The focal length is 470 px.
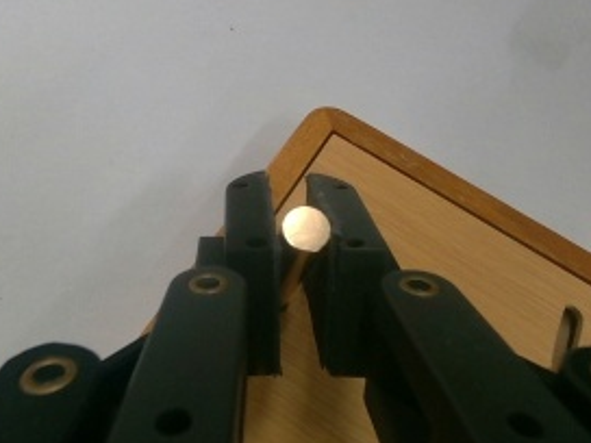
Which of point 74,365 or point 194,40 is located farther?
point 194,40

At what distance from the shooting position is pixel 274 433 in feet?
0.31

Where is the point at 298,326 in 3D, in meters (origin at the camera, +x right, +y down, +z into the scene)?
(0.000, 0.023, 0.105)

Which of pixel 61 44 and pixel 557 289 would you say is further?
pixel 61 44

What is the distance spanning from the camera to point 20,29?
0.15 meters

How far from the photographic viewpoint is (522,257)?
0.414 feet

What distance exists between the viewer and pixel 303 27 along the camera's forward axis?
18.4 centimetres

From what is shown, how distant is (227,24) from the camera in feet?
0.57

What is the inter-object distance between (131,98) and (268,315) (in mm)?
100

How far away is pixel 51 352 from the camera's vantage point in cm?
6.1

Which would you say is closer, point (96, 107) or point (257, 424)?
point (257, 424)

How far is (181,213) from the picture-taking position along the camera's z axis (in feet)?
0.44

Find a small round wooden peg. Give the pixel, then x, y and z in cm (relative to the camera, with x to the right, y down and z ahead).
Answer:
(307, 226), at (0.2, 0.1, 9.0)

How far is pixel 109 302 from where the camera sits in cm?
11.8

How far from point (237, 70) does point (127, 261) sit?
0.263ft

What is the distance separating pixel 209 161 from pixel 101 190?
0.03 m

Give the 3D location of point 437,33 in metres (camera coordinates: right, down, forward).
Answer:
(0.059, -0.078, 0.203)

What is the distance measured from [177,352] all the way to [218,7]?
15.5cm
